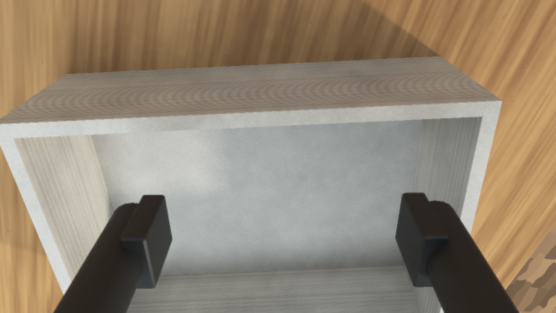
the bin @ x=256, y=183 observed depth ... 198mm.
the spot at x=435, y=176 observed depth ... 171mm.
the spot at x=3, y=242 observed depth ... 217mm.
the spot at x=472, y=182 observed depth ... 141mm.
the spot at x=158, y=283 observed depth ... 221mm.
